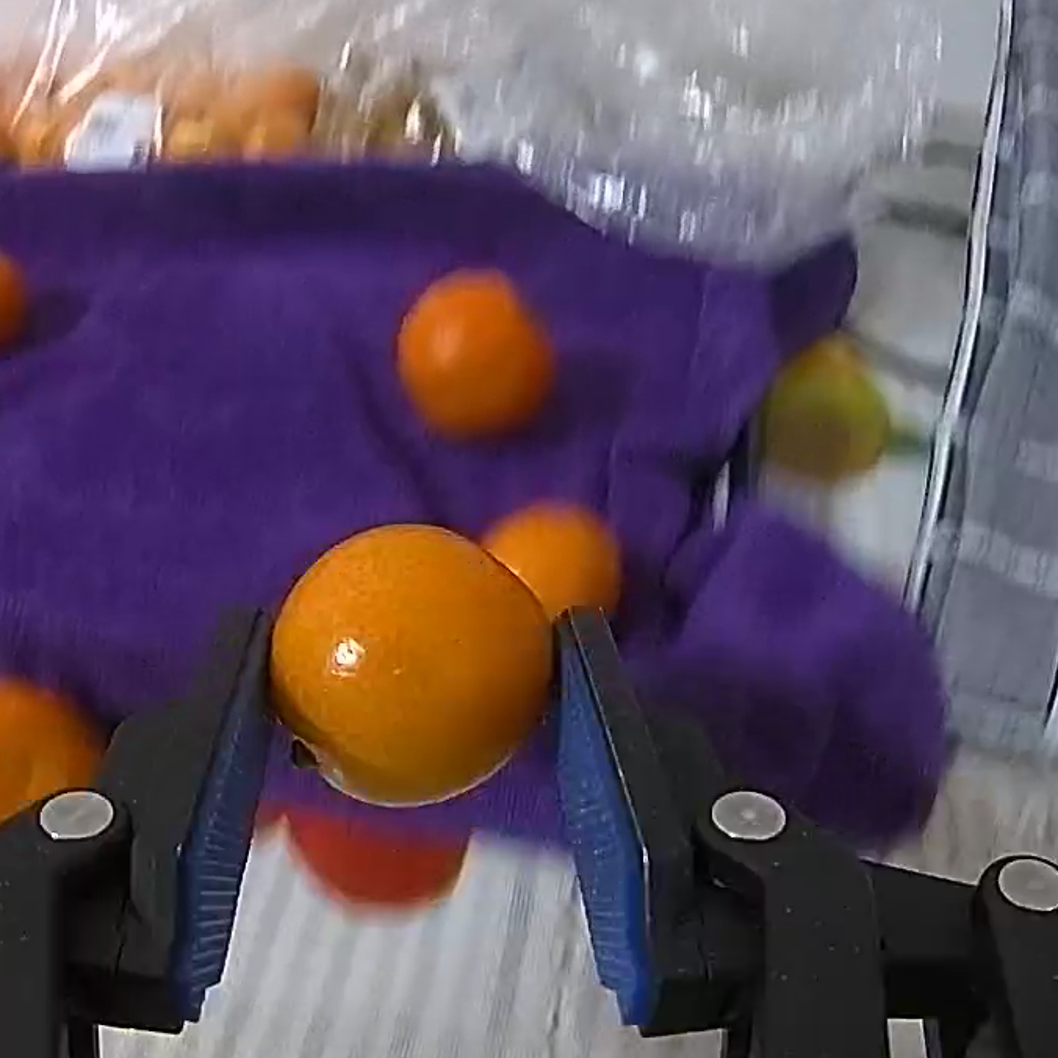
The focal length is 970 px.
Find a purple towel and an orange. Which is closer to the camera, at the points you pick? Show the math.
Purple towel: pixel (197, 413), depth ≈ 28.3 cm
Orange: pixel (406, 647), depth ≈ 10.3 cm
Depths: 10.3 < 28.3
Closer to the camera: orange
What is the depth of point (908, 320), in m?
0.283
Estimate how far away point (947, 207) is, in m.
0.317
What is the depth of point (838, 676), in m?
0.152
